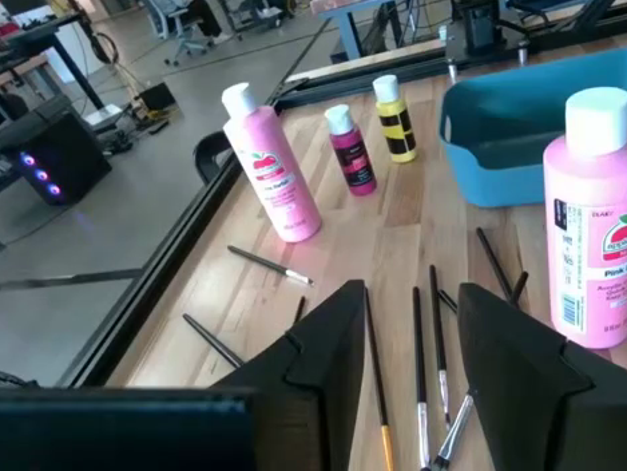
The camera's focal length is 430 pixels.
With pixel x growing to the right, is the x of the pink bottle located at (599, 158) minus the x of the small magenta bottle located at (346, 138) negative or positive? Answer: positive
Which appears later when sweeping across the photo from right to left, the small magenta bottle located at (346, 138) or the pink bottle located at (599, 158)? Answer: the small magenta bottle
